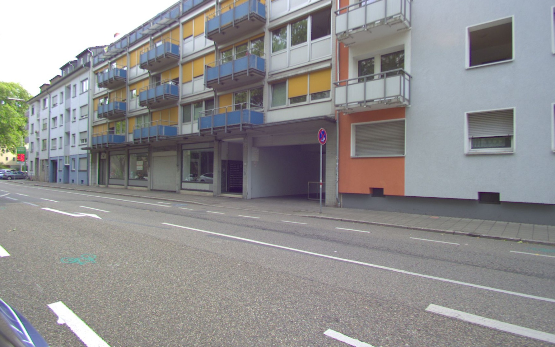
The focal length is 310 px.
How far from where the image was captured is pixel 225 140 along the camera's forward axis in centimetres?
1843

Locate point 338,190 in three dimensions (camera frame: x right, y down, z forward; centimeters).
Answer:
(252, 69, 1299)

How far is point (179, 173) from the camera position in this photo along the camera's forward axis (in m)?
21.0

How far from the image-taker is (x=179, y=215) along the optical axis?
11.3 metres

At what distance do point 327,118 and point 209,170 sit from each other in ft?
56.8

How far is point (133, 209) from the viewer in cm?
1271

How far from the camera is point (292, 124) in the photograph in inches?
545

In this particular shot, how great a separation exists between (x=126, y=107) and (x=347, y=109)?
2148 cm

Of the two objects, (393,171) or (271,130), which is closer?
(393,171)

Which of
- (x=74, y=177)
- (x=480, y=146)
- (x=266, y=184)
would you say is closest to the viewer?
(x=480, y=146)

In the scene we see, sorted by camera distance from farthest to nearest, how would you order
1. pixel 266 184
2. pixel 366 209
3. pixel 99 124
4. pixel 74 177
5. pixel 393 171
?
pixel 74 177
pixel 99 124
pixel 266 184
pixel 366 209
pixel 393 171

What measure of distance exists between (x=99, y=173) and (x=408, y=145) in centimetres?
2902

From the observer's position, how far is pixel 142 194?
2099 cm

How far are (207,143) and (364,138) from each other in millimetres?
10398

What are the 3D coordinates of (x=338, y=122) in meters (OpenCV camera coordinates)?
(2.52, -2.08, 13.02)

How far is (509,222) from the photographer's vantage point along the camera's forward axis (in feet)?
31.1

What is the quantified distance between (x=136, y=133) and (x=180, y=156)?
4.15 m

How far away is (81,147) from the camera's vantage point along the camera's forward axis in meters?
32.9

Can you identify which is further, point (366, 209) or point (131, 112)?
point (131, 112)

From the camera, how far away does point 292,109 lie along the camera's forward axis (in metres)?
15.0

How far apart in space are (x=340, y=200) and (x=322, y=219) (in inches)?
105

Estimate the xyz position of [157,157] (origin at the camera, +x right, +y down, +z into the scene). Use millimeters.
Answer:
(-9029, -1211, 23066)

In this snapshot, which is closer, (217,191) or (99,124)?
(217,191)
